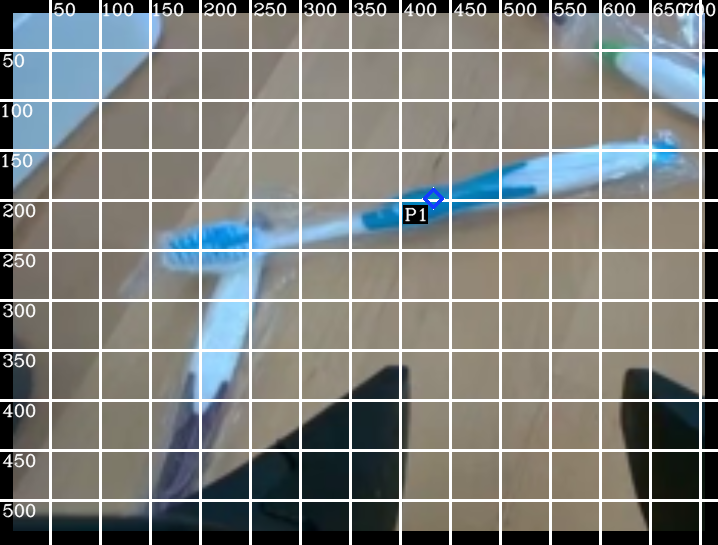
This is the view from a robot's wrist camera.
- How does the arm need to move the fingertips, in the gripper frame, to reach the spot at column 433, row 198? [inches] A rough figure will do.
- Roughly 1 inch to the left, 0 inches up and 5 inches forward.
